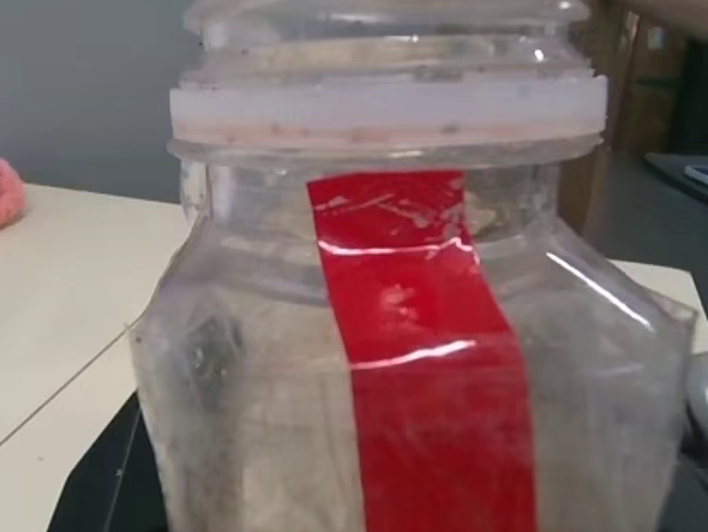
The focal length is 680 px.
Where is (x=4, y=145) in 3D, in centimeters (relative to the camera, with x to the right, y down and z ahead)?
(-40.1, -14.0, 74.5)

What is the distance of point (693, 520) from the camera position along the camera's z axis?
0.231 feet

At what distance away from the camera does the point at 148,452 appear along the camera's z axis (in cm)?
6.7

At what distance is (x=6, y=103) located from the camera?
2.384 ft

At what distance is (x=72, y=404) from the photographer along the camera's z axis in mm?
369

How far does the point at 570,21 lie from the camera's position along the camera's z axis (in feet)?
0.215

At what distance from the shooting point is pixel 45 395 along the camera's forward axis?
37.4 cm

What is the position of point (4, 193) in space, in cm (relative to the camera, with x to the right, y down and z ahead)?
(-32.6, -6.8, 60.4)

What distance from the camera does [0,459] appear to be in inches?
12.84

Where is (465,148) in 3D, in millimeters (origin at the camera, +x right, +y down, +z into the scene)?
(10, -11, 63)

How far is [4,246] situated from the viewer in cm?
56.0

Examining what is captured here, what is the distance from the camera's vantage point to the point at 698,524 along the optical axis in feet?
0.230
